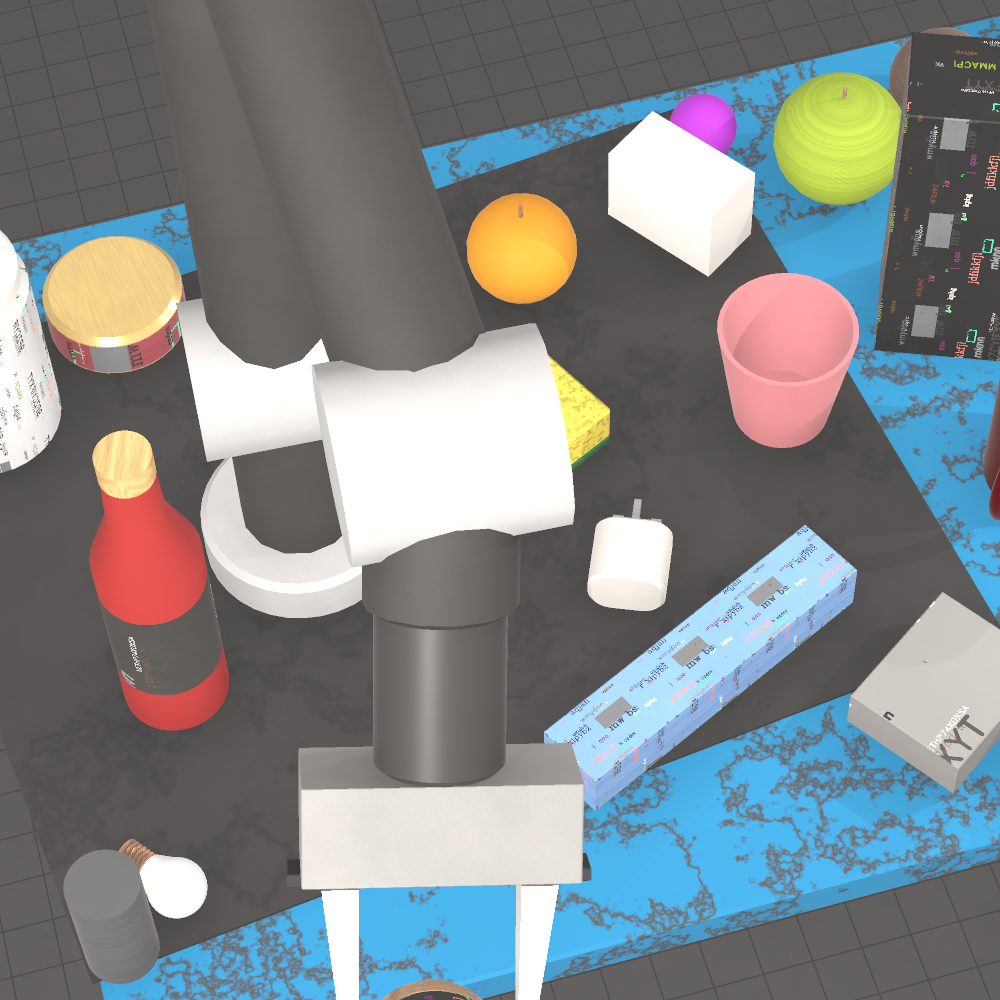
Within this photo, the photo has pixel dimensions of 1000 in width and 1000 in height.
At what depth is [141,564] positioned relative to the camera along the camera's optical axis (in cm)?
151.8

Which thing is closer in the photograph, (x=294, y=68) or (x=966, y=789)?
(x=294, y=68)

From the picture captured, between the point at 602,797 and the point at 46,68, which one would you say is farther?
the point at 46,68

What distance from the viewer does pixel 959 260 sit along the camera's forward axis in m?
1.70

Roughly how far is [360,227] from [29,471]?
58.8cm

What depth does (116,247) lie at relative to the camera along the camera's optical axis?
1795 mm

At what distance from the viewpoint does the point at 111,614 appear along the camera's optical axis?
1557mm

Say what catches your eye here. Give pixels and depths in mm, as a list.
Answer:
- plug (630, 562): 1658 mm
- box (936, 693): 1615 mm

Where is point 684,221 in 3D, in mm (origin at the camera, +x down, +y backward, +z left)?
(-170, -1789, -113)

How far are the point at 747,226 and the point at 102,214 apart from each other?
3.709 feet

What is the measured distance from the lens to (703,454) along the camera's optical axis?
174.2 centimetres

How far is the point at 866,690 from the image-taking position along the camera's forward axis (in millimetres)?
1617

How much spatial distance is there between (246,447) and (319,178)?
14.26 inches

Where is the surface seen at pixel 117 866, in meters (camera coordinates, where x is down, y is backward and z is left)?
(0.189, -1.514, 0.198)

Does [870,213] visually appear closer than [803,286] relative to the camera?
No

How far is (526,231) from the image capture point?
1.76 m

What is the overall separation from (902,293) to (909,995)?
80.9 cm

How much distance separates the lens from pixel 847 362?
1678 mm
